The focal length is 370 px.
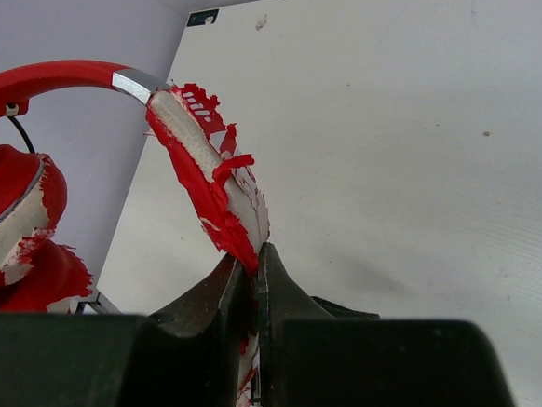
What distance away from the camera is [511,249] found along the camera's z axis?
371mm

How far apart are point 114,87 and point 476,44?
1.519ft

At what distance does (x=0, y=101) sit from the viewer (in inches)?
5.54

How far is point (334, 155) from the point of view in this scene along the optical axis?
53.2cm

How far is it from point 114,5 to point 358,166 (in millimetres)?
654

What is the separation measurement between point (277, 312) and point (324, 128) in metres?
0.502

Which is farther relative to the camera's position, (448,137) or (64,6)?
(64,6)

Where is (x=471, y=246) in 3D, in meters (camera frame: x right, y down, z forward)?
(0.219, 0.047, 0.394)

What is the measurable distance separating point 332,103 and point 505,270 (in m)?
0.322

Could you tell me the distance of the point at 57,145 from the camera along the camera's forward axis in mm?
767

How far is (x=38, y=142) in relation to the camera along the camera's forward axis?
2.428 feet

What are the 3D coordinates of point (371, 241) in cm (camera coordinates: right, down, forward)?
(12.9, 4.9, 46.8)

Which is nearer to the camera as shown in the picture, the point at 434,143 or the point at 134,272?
the point at 434,143

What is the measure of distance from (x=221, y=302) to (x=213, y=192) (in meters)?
0.044

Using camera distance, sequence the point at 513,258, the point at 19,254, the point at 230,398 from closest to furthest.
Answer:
the point at 230,398, the point at 19,254, the point at 513,258

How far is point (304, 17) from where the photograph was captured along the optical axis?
2.084ft

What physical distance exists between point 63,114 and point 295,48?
50.2 centimetres

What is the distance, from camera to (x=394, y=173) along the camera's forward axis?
1.537 ft

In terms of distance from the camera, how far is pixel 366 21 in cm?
55.0

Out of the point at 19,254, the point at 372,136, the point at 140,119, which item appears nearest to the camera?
the point at 19,254

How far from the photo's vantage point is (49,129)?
75.0 cm

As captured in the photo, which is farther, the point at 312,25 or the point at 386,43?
the point at 312,25

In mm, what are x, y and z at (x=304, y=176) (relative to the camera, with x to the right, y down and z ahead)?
(51, -41, 558)
